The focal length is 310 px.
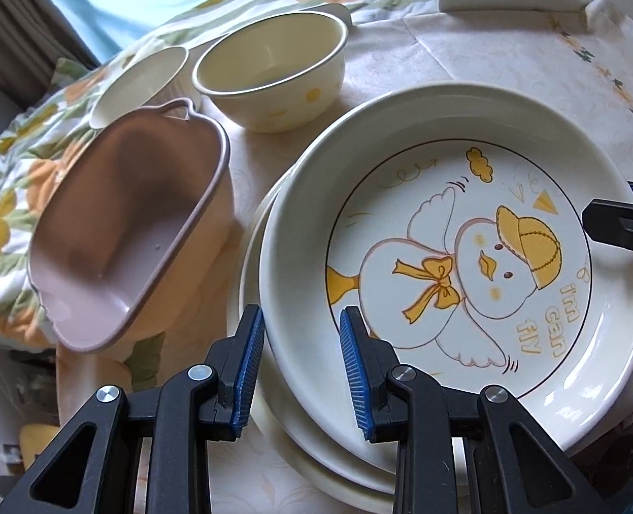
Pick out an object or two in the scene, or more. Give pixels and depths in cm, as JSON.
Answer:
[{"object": "smaller bowl", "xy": [140, 82], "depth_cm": 24.1}, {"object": "pink handled dish", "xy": [125, 235], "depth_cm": 21.2}, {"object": "large bowl", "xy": [272, 67], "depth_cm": 22.2}, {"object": "duck drawing", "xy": [455, 240], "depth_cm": 13.1}]

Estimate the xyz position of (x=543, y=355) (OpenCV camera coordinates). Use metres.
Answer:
(0.096, 0.043, 0.102)

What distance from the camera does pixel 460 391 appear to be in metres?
0.07

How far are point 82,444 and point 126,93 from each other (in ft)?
1.03

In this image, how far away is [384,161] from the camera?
14.7 cm

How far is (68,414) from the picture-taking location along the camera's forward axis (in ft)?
0.50

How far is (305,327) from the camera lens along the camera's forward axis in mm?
120

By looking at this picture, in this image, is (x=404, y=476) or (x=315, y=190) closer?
(x=404, y=476)

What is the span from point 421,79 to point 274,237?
0.621ft

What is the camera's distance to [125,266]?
200 millimetres

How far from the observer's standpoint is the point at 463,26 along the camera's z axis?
23.1cm

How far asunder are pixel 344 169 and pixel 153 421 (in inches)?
5.02

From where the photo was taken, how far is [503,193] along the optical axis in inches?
5.11

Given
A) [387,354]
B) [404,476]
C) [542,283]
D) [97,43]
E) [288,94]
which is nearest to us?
[404,476]

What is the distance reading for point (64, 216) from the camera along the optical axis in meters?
0.18

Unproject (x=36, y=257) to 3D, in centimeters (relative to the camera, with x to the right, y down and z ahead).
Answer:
(-19.5, 0.4, 15.3)

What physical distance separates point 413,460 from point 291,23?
0.27 metres
